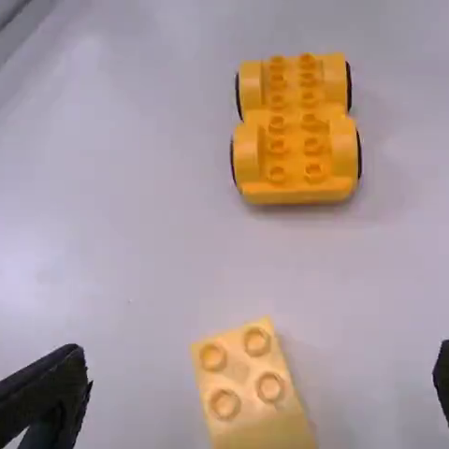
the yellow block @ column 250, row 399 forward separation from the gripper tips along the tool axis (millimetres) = 13
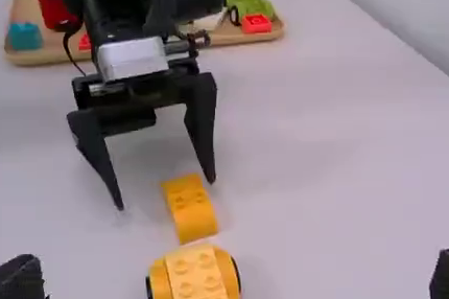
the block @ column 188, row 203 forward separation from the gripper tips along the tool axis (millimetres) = 197
